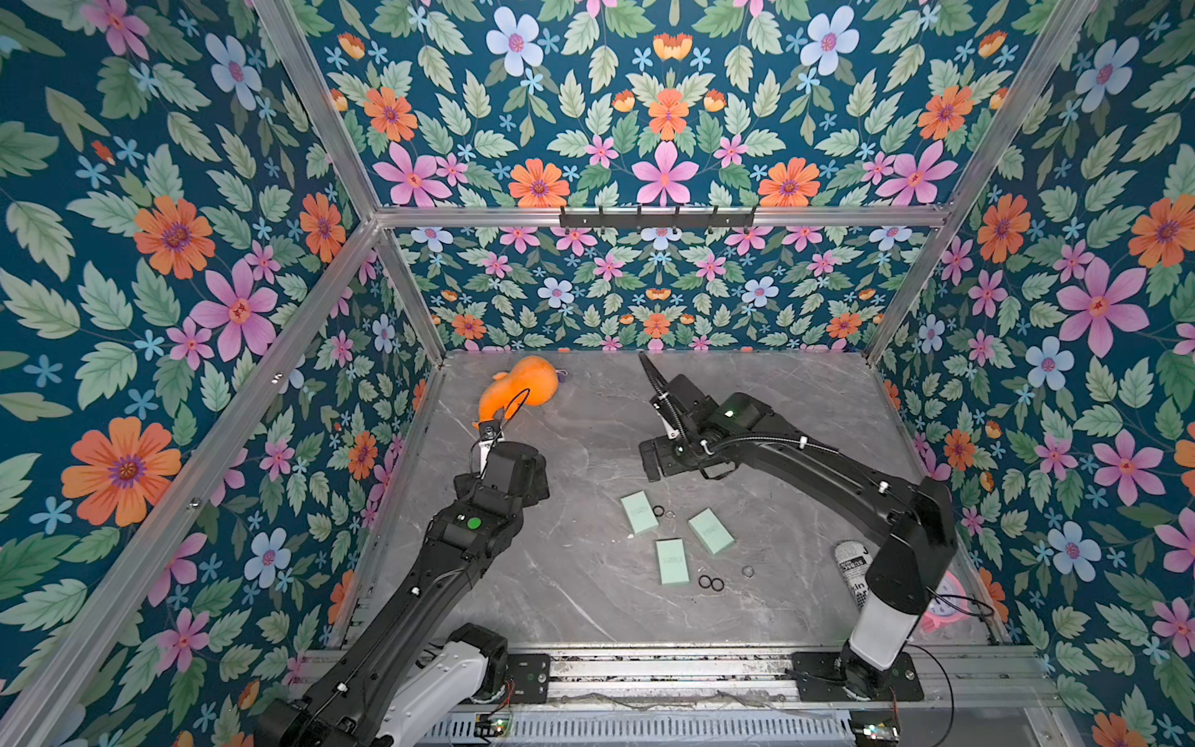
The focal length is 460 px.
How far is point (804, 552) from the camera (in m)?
0.90
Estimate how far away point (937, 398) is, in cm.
103.0
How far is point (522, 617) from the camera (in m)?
0.82
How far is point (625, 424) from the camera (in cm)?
109.4
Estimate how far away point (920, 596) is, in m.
0.46
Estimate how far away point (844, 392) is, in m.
1.15
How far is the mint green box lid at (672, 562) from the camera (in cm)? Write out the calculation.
Endpoints: (668, 539), (676, 585)
Actual size: about 8.3 cm
Size in pixels = sqrt((676 - 668)^2 + (585 - 539)^2) = 47 px
Distance from the camera = focal length * actual size / size in pixels = 460 * 8.3 / 47 = 81.2 cm
